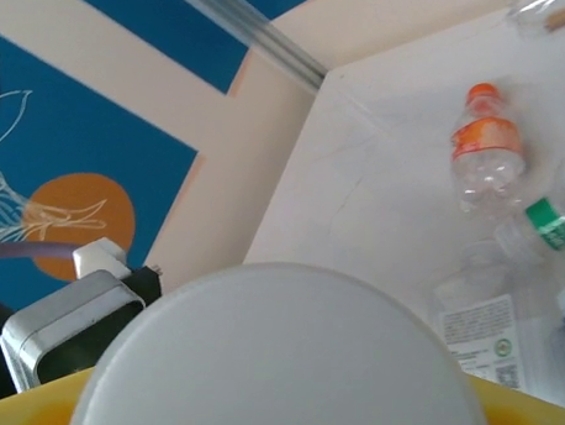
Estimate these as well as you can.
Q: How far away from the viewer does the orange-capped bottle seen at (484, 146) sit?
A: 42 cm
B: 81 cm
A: A
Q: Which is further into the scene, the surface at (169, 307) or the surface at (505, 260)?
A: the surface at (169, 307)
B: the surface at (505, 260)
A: B
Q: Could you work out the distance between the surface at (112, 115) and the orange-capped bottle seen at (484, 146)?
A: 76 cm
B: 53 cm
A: B
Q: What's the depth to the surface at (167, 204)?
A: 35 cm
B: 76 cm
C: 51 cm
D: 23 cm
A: B
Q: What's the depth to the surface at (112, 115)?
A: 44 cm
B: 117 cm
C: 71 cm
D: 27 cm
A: C
